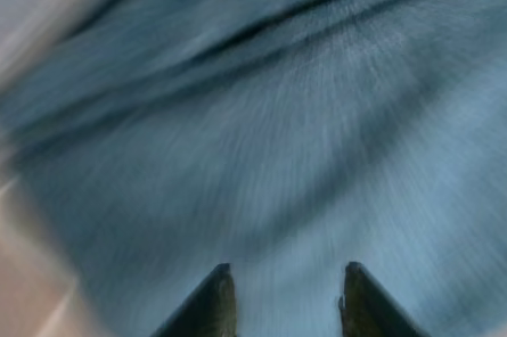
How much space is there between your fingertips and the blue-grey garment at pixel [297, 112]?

I'd put it at 0.126 m.

